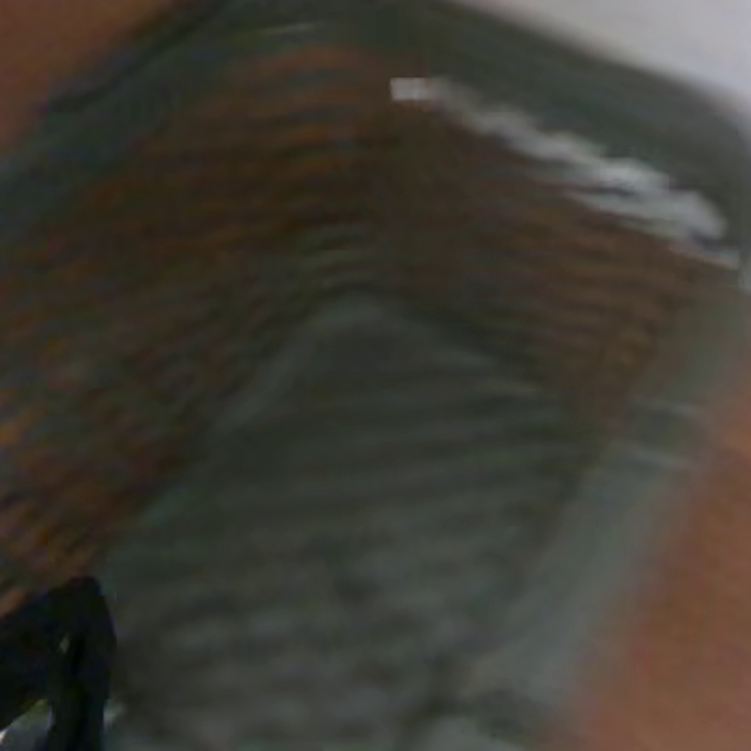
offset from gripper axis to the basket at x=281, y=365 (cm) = 13.6 to the left / 15.7 down
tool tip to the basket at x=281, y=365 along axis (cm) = 39.6
